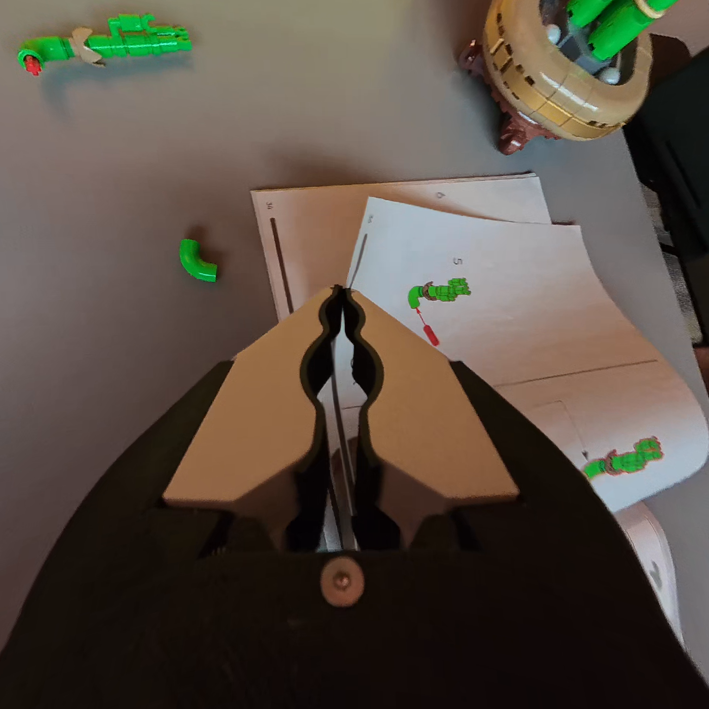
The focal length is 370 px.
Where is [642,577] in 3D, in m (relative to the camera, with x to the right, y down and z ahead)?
(0.042, 0.032, 0.058)

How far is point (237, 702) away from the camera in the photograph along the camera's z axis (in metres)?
0.044

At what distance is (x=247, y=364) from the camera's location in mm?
95

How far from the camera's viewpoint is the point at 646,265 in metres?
0.250

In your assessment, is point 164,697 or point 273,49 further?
point 273,49

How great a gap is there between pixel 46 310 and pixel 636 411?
0.904 ft

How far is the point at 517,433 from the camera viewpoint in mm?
78

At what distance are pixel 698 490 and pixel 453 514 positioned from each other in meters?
0.265

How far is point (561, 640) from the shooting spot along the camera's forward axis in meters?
0.049

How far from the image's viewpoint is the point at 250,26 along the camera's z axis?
176 millimetres

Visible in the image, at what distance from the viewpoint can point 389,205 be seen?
190 mm

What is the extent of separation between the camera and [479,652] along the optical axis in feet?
0.157

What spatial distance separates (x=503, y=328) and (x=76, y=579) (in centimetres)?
19.9

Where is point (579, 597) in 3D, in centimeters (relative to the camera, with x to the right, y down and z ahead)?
(3.1, 3.3, 5.6)

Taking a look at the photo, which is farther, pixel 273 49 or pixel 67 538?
pixel 273 49

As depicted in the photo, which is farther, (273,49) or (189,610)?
(273,49)

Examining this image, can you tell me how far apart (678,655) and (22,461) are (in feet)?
0.582

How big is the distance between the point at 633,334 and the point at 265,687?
0.261m

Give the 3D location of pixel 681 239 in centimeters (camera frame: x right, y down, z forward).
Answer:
(23.6, -8.6, 26.6)

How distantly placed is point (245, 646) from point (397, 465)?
0.035 m

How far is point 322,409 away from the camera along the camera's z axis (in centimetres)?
8.4
